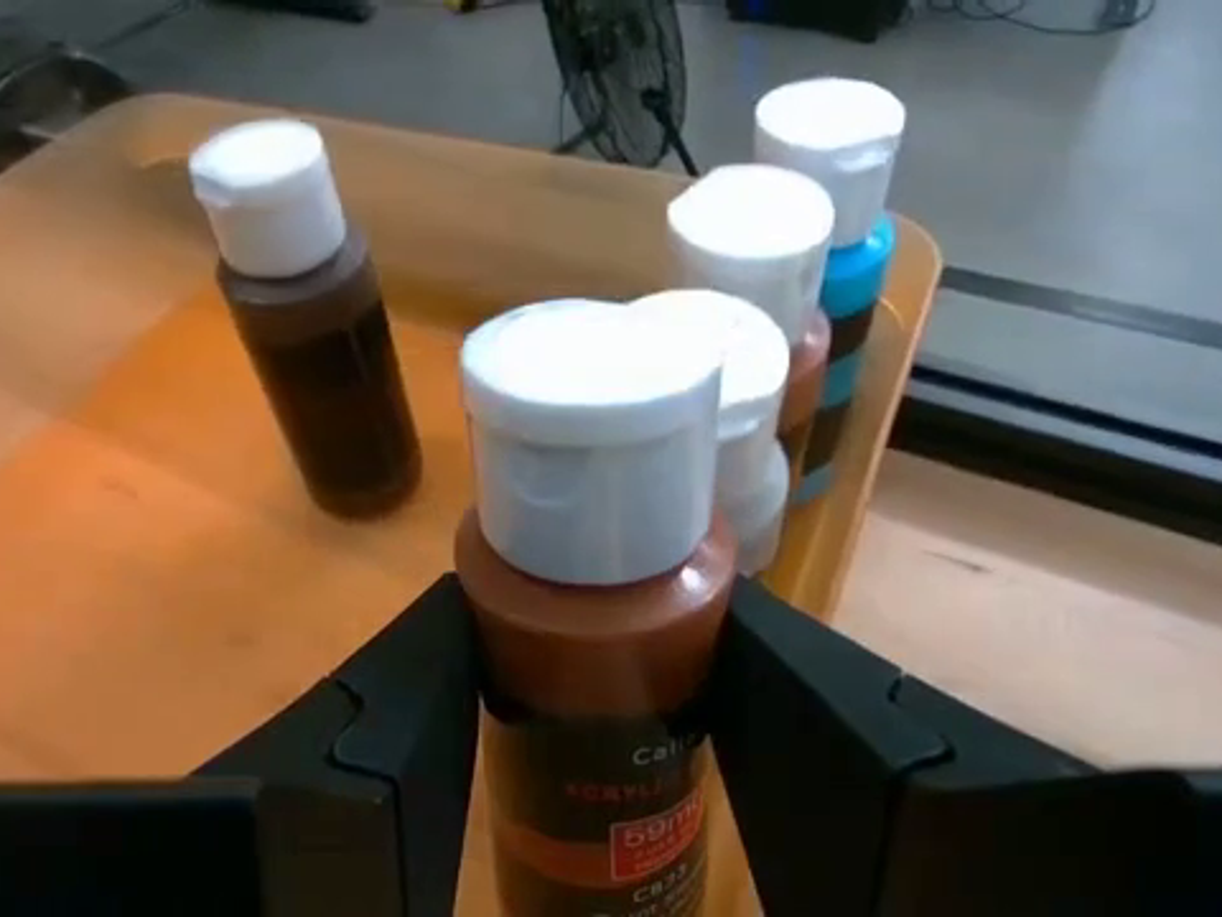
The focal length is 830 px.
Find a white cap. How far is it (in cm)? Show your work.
Location: (263, 182)
Edges: (246, 123), (289, 275)
Apparent size = √((289 − 246)² + (275 − 123)²) = 158 px
Actual size ≈ 3.3 cm
Depth = focal length × actual size ÷ apparent size = 830 × 3.3 ÷ 158 = 17.3 cm
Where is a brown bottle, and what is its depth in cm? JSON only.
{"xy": [296, 278], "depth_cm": 17.3}
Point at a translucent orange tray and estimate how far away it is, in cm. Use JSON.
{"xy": [8, 531], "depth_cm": 24.1}
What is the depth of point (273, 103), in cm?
235.4
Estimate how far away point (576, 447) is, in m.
0.080
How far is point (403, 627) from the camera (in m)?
0.086
